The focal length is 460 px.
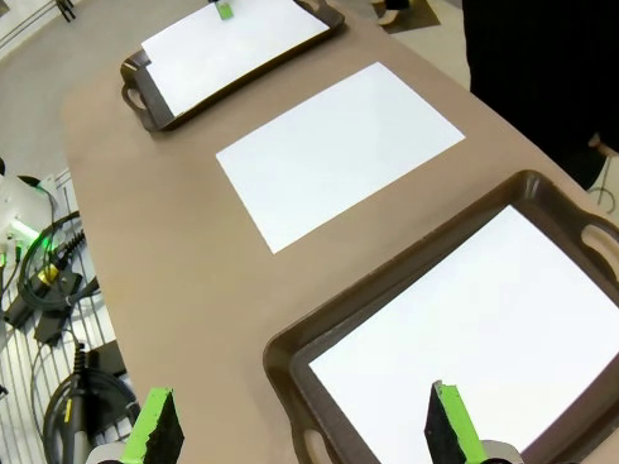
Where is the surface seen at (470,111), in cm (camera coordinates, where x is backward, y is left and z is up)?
(-59.7, -22.4, 16.8)

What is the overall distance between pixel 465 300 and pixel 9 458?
2.766ft

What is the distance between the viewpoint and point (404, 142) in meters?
0.597

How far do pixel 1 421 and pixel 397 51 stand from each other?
3.291 feet

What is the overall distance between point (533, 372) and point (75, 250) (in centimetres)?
83.1

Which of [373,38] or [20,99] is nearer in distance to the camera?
[373,38]

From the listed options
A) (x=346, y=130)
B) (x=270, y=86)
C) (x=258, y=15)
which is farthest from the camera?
(x=258, y=15)

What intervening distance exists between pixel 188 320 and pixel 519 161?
0.463m

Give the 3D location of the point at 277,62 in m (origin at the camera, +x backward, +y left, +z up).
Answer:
(-0.732, 0.053, 0.284)

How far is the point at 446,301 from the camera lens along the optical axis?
469 millimetres

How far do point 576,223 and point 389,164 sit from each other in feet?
0.810

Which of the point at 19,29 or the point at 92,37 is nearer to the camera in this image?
the point at 92,37

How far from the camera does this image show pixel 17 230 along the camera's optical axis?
80.9cm

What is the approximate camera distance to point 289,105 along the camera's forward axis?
68.6 centimetres

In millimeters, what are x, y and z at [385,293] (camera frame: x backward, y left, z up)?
(-489, -83, -67)

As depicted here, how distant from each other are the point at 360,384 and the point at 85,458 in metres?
0.456

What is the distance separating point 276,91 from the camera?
712mm

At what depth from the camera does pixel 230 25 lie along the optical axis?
0.850 meters

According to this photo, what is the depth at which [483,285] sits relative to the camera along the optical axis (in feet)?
1.534

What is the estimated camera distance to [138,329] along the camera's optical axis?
1.822 feet

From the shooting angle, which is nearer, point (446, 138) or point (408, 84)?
point (446, 138)

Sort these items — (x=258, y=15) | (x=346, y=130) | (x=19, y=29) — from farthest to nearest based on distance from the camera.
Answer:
1. (x=19, y=29)
2. (x=258, y=15)
3. (x=346, y=130)

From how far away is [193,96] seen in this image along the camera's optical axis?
0.755 m
